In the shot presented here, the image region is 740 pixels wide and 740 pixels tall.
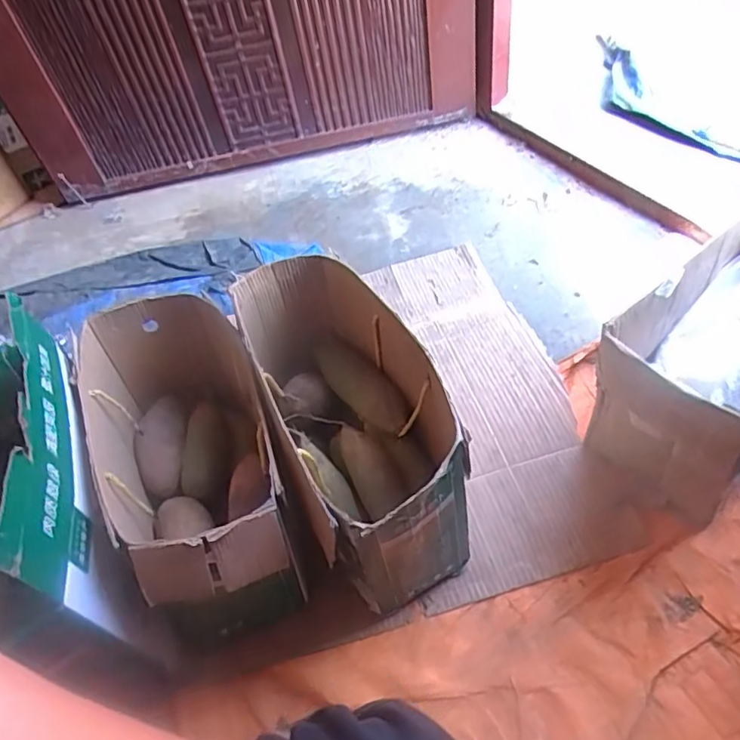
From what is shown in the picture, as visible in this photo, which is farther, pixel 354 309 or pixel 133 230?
pixel 133 230

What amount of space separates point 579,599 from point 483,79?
110.9 centimetres

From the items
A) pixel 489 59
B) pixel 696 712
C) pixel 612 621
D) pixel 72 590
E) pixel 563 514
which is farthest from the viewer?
pixel 489 59

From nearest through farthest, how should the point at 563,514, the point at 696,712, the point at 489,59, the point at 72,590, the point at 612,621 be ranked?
the point at 72,590 → the point at 696,712 → the point at 612,621 → the point at 563,514 → the point at 489,59

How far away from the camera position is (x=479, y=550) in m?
0.76

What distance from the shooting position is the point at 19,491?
48.9cm

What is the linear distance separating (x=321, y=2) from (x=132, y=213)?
1.972ft

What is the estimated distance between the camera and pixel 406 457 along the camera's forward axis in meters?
0.73

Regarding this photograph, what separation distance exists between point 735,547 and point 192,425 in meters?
0.71

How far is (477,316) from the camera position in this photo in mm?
1027

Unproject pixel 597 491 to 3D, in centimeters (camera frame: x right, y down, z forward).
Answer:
(30.3, 16.2, 79.2)

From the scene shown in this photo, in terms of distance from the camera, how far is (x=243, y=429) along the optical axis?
2.679ft

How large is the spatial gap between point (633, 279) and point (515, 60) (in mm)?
640

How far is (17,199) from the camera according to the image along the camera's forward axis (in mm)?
1361

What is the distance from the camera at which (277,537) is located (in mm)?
560

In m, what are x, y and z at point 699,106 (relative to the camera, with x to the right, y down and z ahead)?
(0.755, -0.604, 1.362)

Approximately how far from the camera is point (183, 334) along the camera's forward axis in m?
0.82

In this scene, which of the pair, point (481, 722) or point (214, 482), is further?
point (214, 482)

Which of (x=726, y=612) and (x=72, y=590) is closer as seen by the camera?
(x=72, y=590)

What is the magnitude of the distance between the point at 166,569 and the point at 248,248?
31.58 inches

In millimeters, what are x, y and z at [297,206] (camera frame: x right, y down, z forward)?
(-153, -347, 1261)

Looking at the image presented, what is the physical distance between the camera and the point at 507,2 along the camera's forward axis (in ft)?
3.97

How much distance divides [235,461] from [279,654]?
0.768 ft
